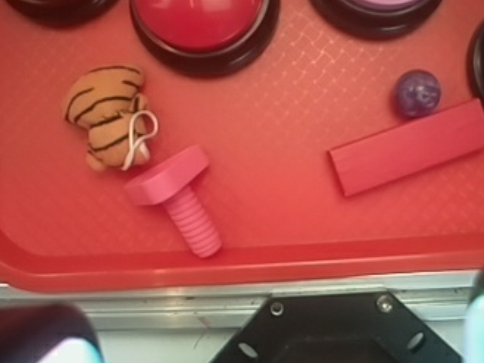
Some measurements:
> If a detector's box slid from the toy tiger onto the red block at (412, 147) by mistake, did it slide left or right?
Right.
> To slide the red block at (412, 147) toward the centre of the photo, which side of it should I push, left or right?
Right.
> If the robot visits the toy tiger first and then the pink plastic screw at (184, 193), which way does it travel between them, left or right?
Right.
> If someone viewed this photo upside down, would the pink plastic screw at (184, 193) look lower than the toy tiger to them?
No.
